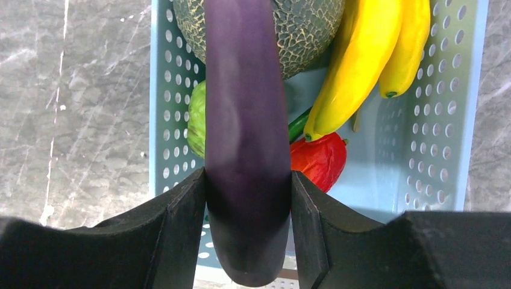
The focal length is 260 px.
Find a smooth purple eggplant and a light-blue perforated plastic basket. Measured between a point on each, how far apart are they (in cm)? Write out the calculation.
Smooth purple eggplant: pixel (247, 158), depth ≈ 11.9 cm
Light-blue perforated plastic basket: pixel (405, 173), depth ≈ 23.3 cm
Gap in the image plane ≈ 13.7 cm
Depth gap = 23.3 − 11.9 = 11.4 cm
Straight-line distance = √(gap in the image plane² + depth gap²) = √(13.7² + 11.4²) = 17.8 cm
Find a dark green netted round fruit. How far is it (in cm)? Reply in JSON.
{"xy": [307, 18], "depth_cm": 14.7}
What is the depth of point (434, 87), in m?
0.190
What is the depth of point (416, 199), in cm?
21.0
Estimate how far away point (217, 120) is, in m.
0.120
